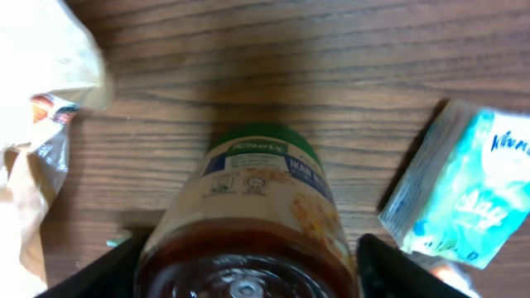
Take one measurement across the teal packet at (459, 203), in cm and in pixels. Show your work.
True size ≈ 7.3 cm
Endpoints: (430, 255), (512, 113)
Apparent size = sqrt((512 - 430)^2 + (255 - 113)^2) = 164 px
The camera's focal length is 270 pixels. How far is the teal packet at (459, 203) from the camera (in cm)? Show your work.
Depth = focal length * true size / apparent size = 270 * 7.3 / 164 = 12.0 cm
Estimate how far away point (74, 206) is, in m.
0.168
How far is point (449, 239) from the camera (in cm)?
12.7
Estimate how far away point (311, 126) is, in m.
0.140
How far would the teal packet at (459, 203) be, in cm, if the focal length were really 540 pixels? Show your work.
Depth = focal length * true size / apparent size = 540 * 7.3 / 164 = 24.0 cm
